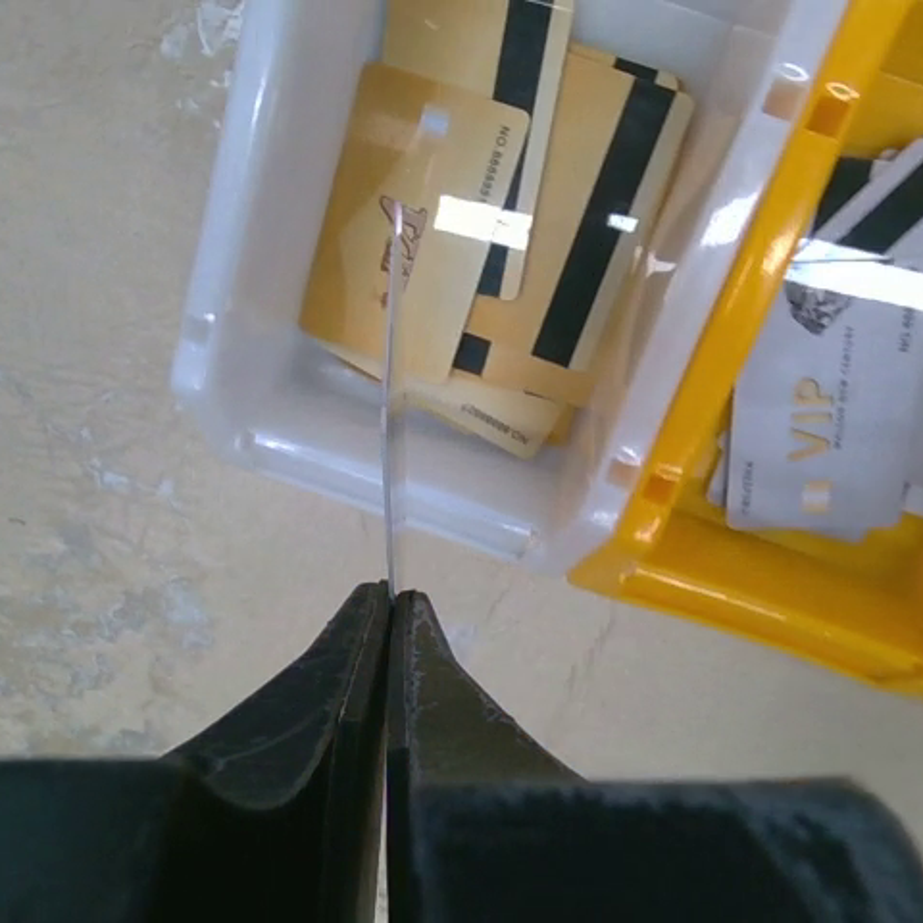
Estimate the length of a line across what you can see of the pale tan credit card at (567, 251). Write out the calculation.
Physical size ≈ 9.7 cm
Edge pixels: (516, 387), (633, 78)
Apparent size = √((633 − 516)² + (387 − 78)²) = 330 px
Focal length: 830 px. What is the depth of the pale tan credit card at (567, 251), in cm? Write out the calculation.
Distance from the camera = focal length × physical size ÷ apparent size = 830 × 9.7 ÷ 330 = 24.4 cm
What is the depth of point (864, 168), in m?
0.236
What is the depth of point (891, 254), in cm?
24.0
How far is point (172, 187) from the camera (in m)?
0.274
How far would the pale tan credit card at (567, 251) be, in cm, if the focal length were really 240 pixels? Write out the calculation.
Distance from the camera = focal length × physical size ÷ apparent size = 240 × 9.7 ÷ 330 = 7.1 cm
